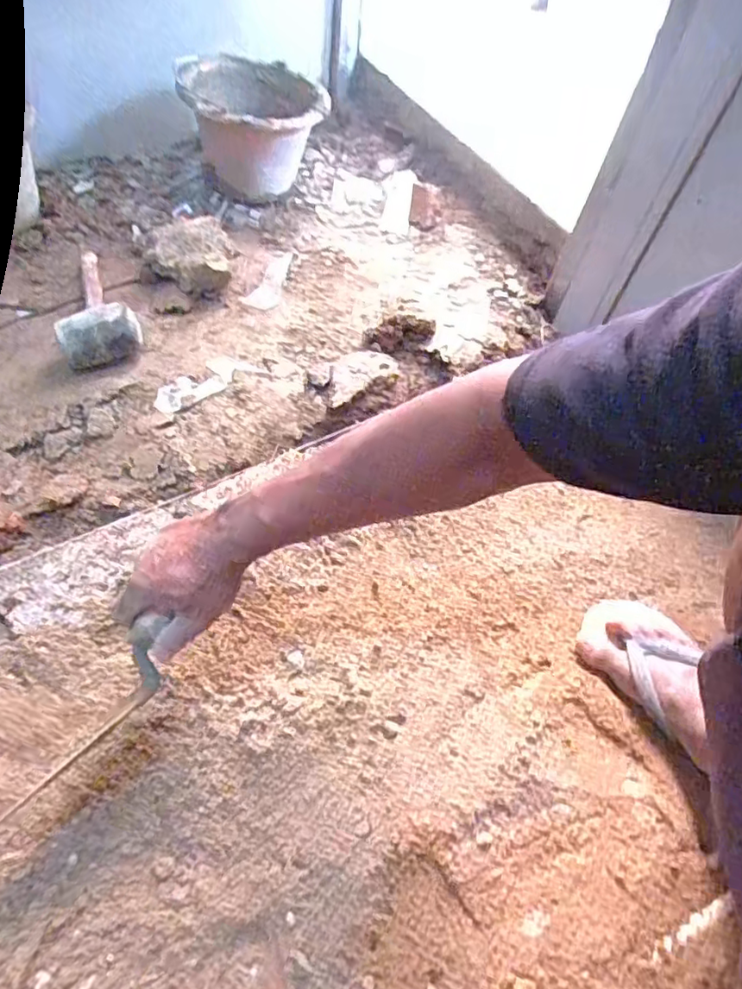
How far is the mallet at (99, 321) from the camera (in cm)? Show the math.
Endpoints: (82, 253), (142, 345)
Physical span ≈ 16.1 cm
Span in pixels = √((142 - 82)² + (345 - 253)²) = 110 px
Focal length ≈ 610 px
Distance from the camera = focal length × physical span / span in pixels = 610 × 16.1 / 110 = 89.3 cm
